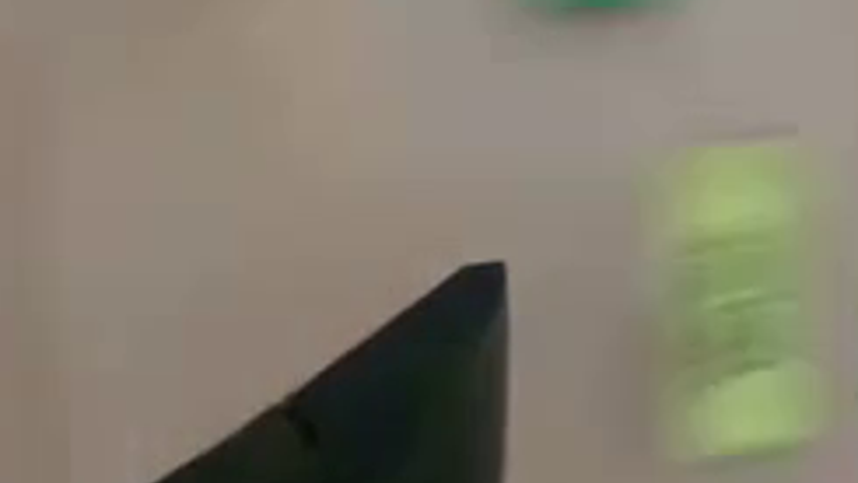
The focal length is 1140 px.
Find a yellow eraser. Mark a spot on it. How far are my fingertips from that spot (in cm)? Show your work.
Where the fingertips would meet: pixel (688, 305), depth ≈ 10.9 cm
Yellow eraser: pixel (733, 306), depth ≈ 18.8 cm
Forward = object depth - fingertip depth = 18.8 - 10.9 = 7.9 cm
Right of the fingertips ≈ 1.5 cm
Down from the fingertips ≈ 1.4 cm
Straight-line distance = √(forward² + right² + down²) = √(7.9² + 1.5² + 1.4²) = 8.2 cm
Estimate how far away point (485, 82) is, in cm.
18.9
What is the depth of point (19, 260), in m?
0.18
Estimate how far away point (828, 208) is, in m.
0.19
